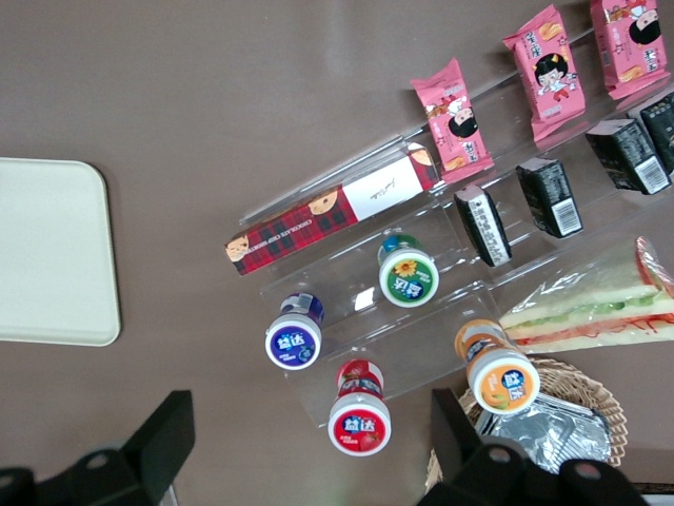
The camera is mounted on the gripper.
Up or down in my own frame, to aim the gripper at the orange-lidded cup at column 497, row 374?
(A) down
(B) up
A
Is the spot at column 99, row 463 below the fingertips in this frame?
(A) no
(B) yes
B
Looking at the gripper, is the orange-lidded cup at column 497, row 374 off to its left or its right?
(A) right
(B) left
A
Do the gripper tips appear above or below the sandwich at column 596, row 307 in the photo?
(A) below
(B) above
A
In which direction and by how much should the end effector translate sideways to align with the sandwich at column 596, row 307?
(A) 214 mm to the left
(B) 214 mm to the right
B
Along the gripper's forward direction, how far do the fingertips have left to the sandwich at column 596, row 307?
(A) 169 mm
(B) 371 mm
A
